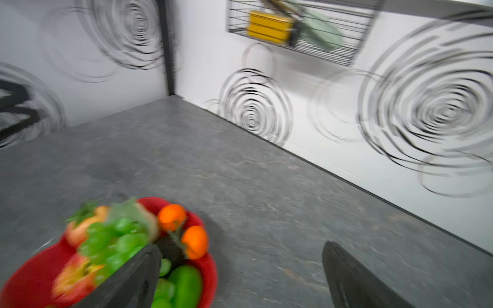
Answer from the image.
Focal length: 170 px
If the end effector wanted to touch the red scalloped fruit bowl at 36,290, how should it shift along each of its own axes?
Left 0.266 m, down 0.165 m, forward 0.066 m
